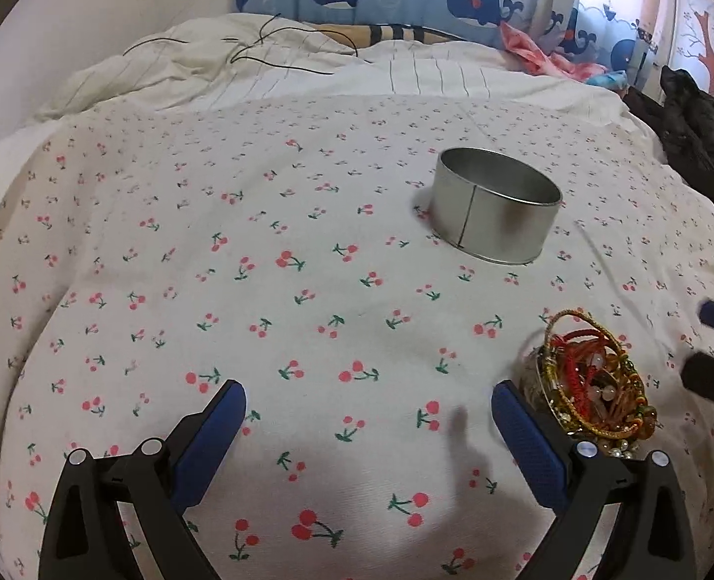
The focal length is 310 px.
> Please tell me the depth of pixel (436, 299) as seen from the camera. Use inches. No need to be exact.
The depth of pixel (436, 299) is 7 in.
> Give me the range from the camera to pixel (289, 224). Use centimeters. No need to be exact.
Measured from the camera, pixel (289, 224) is 21 cm away.
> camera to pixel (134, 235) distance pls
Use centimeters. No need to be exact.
Looking through the camera, pixel (134, 235) is about 20 cm away.
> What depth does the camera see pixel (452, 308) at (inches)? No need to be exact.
From the viewpoint of this photo, pixel (452, 308) is 7 in away.
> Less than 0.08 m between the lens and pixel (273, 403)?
Nope
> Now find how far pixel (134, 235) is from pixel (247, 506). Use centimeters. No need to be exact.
The actual distance between pixel (247, 506) and pixel (134, 235) is close to 22 cm.
